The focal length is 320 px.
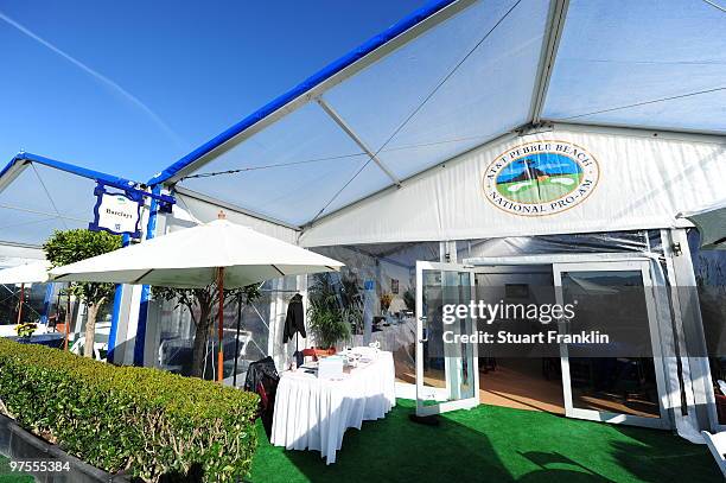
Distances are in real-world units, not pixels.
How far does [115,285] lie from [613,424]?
6852 millimetres

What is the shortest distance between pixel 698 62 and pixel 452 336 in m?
4.22

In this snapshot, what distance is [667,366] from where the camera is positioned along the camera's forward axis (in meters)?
4.03

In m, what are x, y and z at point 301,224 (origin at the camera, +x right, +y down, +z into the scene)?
(-1.25, -0.34, 6.57)

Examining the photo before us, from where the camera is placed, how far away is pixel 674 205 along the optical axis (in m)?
4.21

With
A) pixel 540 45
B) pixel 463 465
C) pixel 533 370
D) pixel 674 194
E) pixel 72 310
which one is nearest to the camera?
pixel 463 465

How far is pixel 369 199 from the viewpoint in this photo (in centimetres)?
610

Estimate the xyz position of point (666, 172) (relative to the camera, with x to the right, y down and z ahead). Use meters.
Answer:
(4.12, -0.93, 4.35)

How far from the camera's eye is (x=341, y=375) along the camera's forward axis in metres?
3.23

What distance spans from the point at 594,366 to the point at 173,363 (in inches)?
235

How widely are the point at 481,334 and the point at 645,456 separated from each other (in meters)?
5.10

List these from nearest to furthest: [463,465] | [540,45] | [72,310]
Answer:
[463,465] < [540,45] < [72,310]

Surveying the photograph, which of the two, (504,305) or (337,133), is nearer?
(337,133)

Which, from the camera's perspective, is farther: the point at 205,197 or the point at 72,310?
the point at 72,310

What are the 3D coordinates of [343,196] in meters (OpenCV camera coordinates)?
(-0.35, -0.81, 5.77)

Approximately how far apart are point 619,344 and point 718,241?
9.33 feet

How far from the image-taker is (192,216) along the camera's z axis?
15.1 ft

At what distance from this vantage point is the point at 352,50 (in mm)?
2840

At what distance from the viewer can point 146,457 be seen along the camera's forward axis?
1996 millimetres

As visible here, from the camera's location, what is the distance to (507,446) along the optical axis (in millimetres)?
3416

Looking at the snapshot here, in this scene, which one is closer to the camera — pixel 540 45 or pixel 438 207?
pixel 540 45

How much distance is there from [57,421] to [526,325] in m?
9.51

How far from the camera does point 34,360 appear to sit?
109 inches
